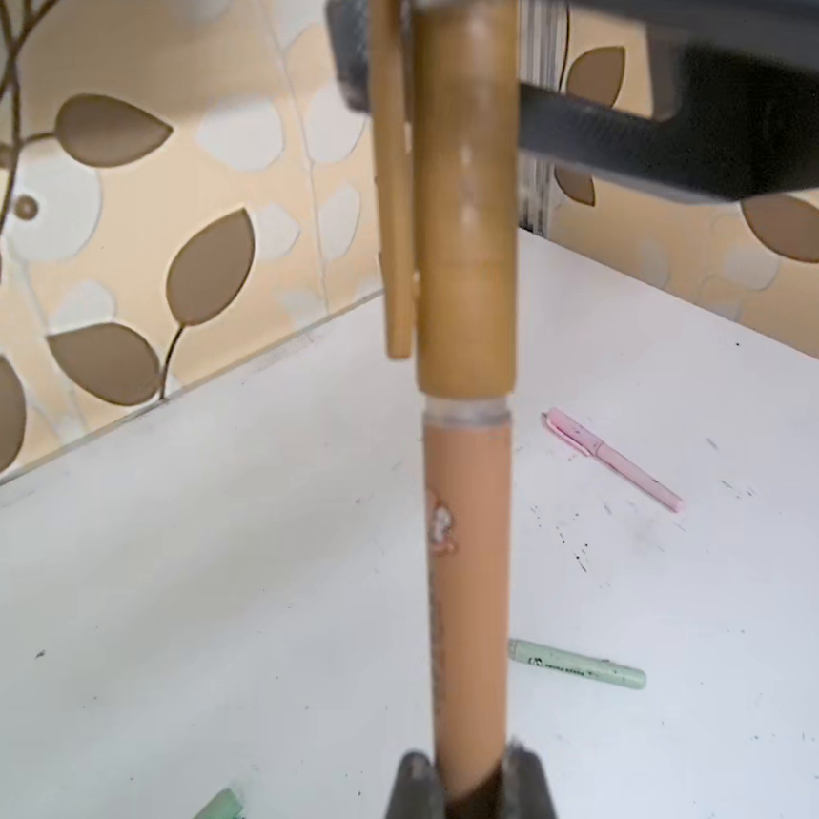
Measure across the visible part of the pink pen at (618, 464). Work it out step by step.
Actual size: about 13.7 cm
Edge pixels: (545, 413), (680, 508)
Size in pixels = sqrt((680 - 545)^2 + (508 - 413)^2) = 165 px
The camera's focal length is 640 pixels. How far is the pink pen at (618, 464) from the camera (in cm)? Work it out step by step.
Depth = focal length * actual size / size in pixels = 640 * 13.7 / 165 = 53.1 cm
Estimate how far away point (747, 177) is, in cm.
11.8
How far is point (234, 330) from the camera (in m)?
0.650
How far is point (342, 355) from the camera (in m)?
0.643
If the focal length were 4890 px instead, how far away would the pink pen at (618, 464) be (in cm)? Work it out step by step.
Depth = focal length * actual size / size in pixels = 4890 * 13.7 / 165 = 406.0 cm
